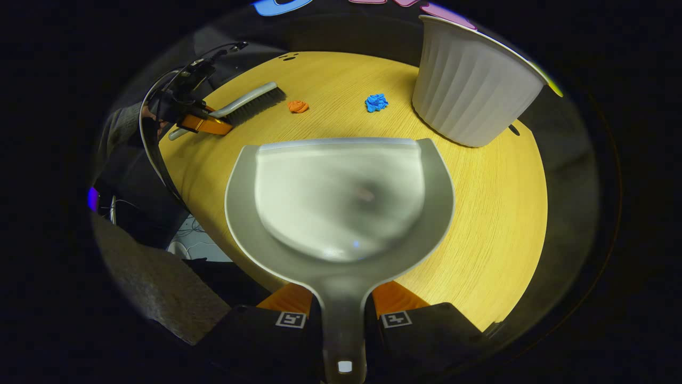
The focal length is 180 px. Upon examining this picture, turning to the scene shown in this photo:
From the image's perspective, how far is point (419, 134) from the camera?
254 mm

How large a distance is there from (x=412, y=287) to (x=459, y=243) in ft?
0.315

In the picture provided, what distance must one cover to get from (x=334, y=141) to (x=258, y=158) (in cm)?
8.7

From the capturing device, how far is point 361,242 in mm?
149

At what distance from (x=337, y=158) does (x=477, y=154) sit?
0.897ft

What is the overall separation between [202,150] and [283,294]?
0.370 metres

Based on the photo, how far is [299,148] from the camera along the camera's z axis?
16.7 centimetres

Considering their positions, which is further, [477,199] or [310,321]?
[477,199]

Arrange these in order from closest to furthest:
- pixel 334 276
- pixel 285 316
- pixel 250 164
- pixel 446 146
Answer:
pixel 285 316 < pixel 334 276 < pixel 250 164 < pixel 446 146

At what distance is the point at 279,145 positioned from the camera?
0.168 m

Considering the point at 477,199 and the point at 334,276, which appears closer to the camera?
the point at 334,276

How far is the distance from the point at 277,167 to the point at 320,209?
69 millimetres

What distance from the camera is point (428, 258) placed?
191mm

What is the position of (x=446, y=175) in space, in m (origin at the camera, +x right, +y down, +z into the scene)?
(0.096, -0.022, 0.135)

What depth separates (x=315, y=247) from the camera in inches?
5.83

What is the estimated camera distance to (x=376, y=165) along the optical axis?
165 millimetres

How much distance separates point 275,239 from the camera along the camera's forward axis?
0.147 m

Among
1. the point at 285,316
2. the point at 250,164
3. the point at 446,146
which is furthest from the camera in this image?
the point at 446,146

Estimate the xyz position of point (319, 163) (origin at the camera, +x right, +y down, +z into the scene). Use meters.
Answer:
(-0.023, -0.037, 0.168)

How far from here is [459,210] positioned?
0.208 m

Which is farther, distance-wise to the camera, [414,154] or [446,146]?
[446,146]

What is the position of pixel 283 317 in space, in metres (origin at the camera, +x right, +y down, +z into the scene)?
(-0.029, 0.068, 0.061)

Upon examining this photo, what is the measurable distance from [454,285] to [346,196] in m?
0.217
